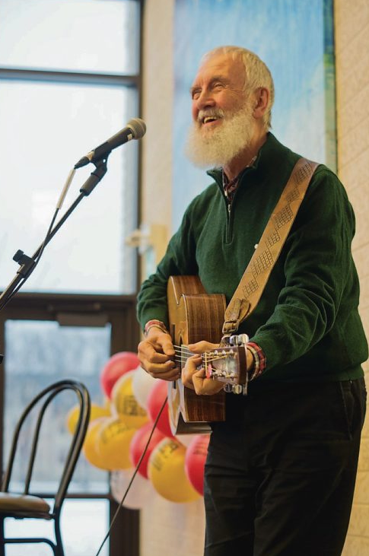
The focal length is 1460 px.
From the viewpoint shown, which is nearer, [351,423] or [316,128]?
[351,423]

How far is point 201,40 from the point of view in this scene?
728 centimetres

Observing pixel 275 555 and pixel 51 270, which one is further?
pixel 51 270

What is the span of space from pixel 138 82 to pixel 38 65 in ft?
2.33

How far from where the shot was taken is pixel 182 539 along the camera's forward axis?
7.24 metres

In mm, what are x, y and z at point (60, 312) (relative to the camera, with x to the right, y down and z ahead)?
(-793, 224, 9361)

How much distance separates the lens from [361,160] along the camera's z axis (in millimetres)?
4135

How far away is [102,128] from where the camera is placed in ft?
33.2

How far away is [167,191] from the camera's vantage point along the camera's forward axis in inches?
339

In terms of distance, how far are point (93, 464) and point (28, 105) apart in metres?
3.41

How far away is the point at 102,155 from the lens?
3475 mm

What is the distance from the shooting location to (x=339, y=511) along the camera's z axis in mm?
2906

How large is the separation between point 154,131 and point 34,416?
201 cm

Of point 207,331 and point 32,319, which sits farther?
point 32,319

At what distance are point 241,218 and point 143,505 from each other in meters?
4.01

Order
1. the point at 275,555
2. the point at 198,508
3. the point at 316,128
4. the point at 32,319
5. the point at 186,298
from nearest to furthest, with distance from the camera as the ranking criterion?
1. the point at 275,555
2. the point at 186,298
3. the point at 316,128
4. the point at 198,508
5. the point at 32,319

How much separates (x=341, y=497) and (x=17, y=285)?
3.05ft

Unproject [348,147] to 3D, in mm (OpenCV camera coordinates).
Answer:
(480, -381, 4295)

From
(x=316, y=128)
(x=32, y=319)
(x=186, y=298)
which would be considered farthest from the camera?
(x=32, y=319)

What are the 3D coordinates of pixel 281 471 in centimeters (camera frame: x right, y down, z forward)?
(19, 39, 291)

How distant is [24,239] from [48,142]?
30.1 inches

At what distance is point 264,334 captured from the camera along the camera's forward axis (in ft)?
8.91

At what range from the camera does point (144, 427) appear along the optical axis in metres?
6.66
